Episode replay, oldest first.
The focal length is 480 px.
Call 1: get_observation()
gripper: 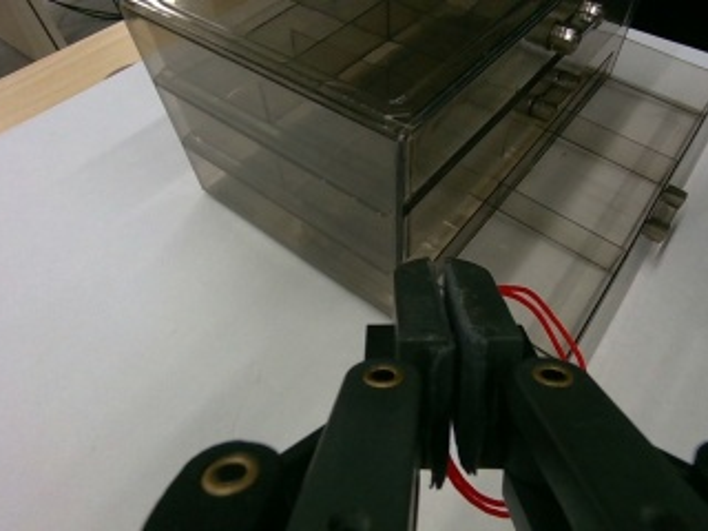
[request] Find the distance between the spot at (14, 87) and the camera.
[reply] 38.9 cm
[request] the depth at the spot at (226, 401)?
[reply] 20.3 cm
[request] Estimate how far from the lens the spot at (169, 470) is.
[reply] 18.8 cm
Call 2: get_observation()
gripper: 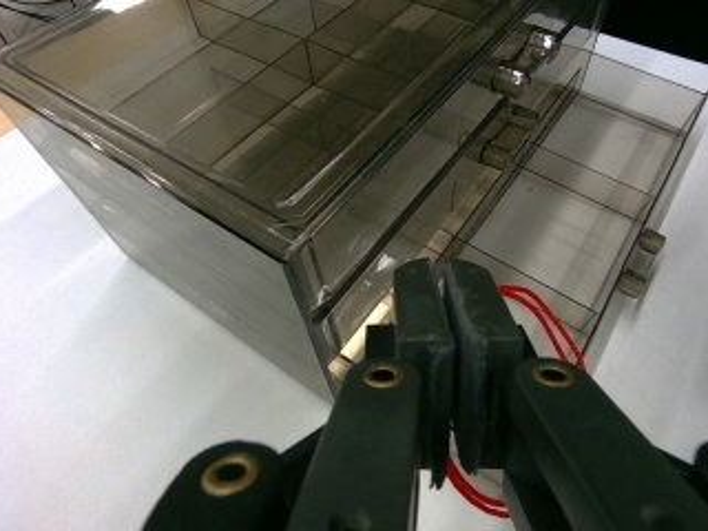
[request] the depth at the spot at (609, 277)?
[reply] 20.7 cm
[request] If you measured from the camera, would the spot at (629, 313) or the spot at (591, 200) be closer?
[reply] the spot at (629, 313)
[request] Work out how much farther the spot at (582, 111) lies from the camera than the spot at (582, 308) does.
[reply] 7.6 cm
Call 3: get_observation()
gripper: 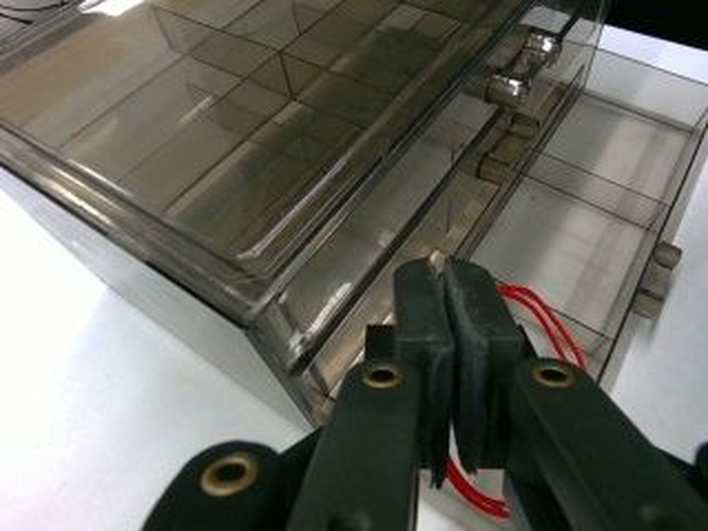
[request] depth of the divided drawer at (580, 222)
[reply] 21.7 cm
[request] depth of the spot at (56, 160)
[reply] 12.5 cm
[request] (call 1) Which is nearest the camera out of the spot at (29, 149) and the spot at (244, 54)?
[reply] the spot at (244, 54)
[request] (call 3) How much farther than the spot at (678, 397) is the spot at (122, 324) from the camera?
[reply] 5.1 cm
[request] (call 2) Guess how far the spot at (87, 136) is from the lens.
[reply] 13.7 cm
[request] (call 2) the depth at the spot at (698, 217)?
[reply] 22.6 cm
